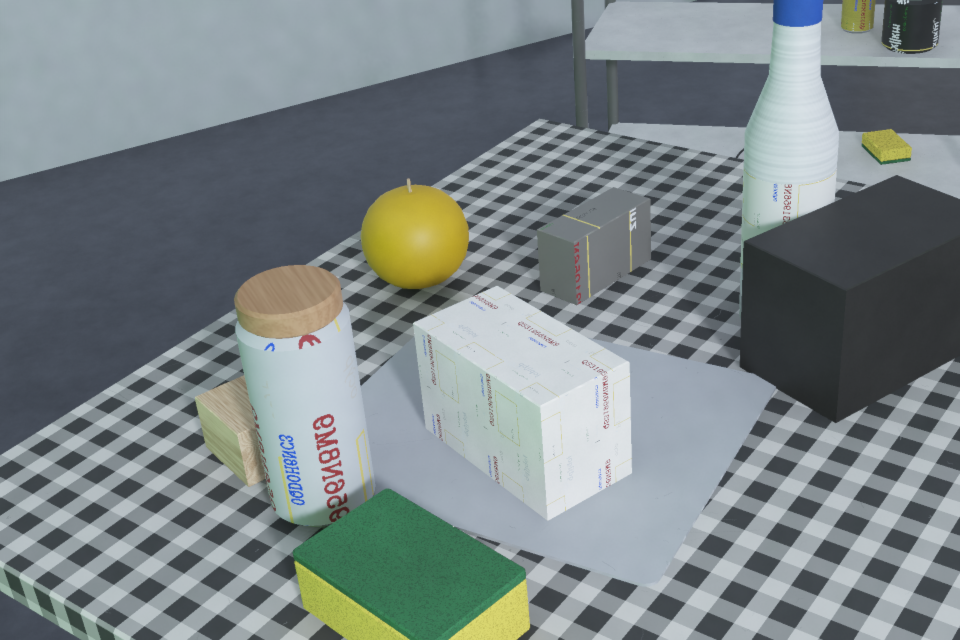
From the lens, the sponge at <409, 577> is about 643 mm away.
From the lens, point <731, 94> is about 3280 mm away.
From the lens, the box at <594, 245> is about 931 mm away.
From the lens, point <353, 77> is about 3506 mm away.
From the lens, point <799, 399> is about 813 mm away.
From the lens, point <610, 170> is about 1136 mm away.
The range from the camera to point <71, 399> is 2289 mm.
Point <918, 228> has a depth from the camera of 800 mm.
